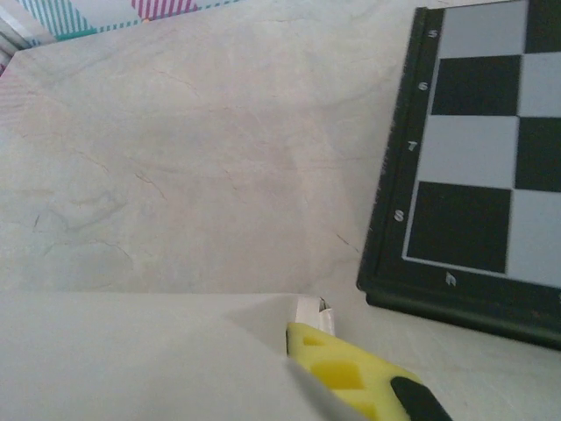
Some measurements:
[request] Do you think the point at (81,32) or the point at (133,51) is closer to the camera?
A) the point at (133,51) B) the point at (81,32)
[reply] A) the point at (133,51)
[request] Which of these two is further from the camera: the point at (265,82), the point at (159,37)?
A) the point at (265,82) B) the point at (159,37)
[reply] B) the point at (159,37)
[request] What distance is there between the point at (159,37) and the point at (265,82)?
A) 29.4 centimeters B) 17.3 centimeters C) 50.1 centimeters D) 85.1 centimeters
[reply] B) 17.3 centimeters
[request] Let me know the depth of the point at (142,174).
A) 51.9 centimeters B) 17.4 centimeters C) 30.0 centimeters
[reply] C) 30.0 centimeters
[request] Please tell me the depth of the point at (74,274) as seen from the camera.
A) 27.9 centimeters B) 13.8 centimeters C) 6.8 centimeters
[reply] A) 27.9 centimeters
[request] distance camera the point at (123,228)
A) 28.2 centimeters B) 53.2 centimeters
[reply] A) 28.2 centimeters
